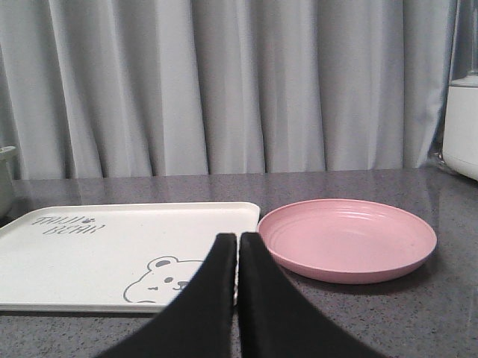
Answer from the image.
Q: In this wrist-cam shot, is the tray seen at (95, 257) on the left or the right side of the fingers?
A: Left
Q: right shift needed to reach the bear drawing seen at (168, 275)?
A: No
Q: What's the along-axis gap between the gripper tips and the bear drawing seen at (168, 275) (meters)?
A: Around 0.238m
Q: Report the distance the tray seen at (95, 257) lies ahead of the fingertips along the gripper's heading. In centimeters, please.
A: Around 29.5cm
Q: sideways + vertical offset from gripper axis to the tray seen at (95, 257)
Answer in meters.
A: Left by 0.176m, down by 0.203m
